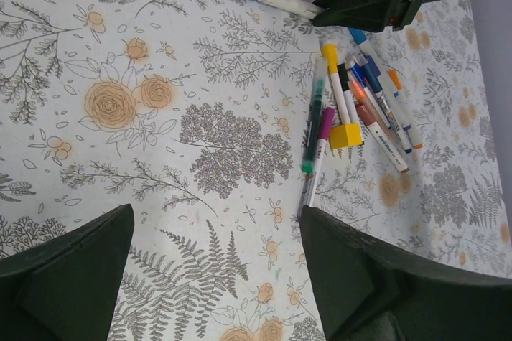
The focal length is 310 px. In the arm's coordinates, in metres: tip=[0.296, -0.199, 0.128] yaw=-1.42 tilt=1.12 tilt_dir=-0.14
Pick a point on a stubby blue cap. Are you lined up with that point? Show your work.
Stubby blue cap: pixel (360, 39)
Where the gripper would land, going straight down: (145, 219)
Offset right in the picture ≈ 0.276 m
Offset up in the picture ≈ 0.242 m
Picture right, in the arm's axes = (cos(yaw), sin(yaw)) = (cos(-1.42), sin(-1.42)) = (0.150, -0.989)
Picture up, in the arm's axes = (-sin(yaw), cos(yaw)) = (0.989, 0.150)
Move = offset right · picture right + offset up · picture up = 0.276 · (0.150, -0.989) + 0.242 · (0.989, 0.150) = (0.281, -0.237) m
Target = tip + move = (0.296, -0.199) + (0.281, -0.237) = (0.577, -0.436) m
Distance to move = √(0.281² + (-0.237)²) = 0.368 m
Lined up (within 0.02 m)? 0.368 ≥ 0.02, so no
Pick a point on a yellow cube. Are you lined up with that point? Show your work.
Yellow cube: pixel (345, 134)
Where the gripper would land, going straight down: (145, 219)
Offset right in the picture ≈ 0.217 m
Offset up in the picture ≈ 0.097 m
Picture right, in the arm's axes = (cos(yaw), sin(yaw)) = (cos(-1.42), sin(-1.42)) = (0.150, -0.989)
Picture up, in the arm's axes = (-sin(yaw), cos(yaw)) = (0.989, 0.150)
Move = offset right · picture right + offset up · picture up = 0.217 · (0.150, -0.989) + 0.097 · (0.989, 0.150) = (0.128, -0.200) m
Target = tip + move = (0.296, -0.199) + (0.128, -0.200) = (0.424, -0.399) m
Distance to move = √(0.128² + (-0.200)²) = 0.237 m
Lined up (within 0.02 m)? 0.237 ≥ 0.02, so no
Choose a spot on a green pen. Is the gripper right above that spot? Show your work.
Green pen: pixel (319, 75)
Where the gripper would land, going straight down: (145, 219)
Offset right in the picture ≈ 0.197 m
Offset up in the picture ≈ 0.171 m
Picture right, in the arm's axes = (cos(yaw), sin(yaw)) = (cos(-1.42), sin(-1.42)) = (0.150, -0.989)
Picture up, in the arm's axes = (-sin(yaw), cos(yaw)) = (0.989, 0.150)
Move = offset right · picture right + offset up · picture up = 0.197 · (0.150, -0.989) + 0.171 · (0.989, 0.150) = (0.199, -0.169) m
Target = tip + move = (0.296, -0.199) + (0.199, -0.169) = (0.495, -0.368) m
Distance to move = √(0.199² + (-0.169)²) = 0.261 m
Lined up (within 0.02 m)? 0.261 ≥ 0.02, so no
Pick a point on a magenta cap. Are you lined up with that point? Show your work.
Magenta cap: pixel (328, 113)
Where the gripper would land, going straight down: (145, 219)
Offset right in the picture ≈ 0.206 m
Offset up in the picture ≈ 0.125 m
Picture right, in the arm's axes = (cos(yaw), sin(yaw)) = (cos(-1.42), sin(-1.42)) = (0.150, -0.989)
Picture up, in the arm's axes = (-sin(yaw), cos(yaw)) = (0.989, 0.150)
Move = offset right · picture right + offset up · picture up = 0.206 · (0.150, -0.989) + 0.125 · (0.989, 0.150) = (0.155, -0.185) m
Target = tip + move = (0.296, -0.199) + (0.155, -0.185) = (0.451, -0.384) m
Distance to move = √(0.155² + (-0.185)²) = 0.241 m
Lined up (within 0.02 m)? 0.241 ≥ 0.02, so no
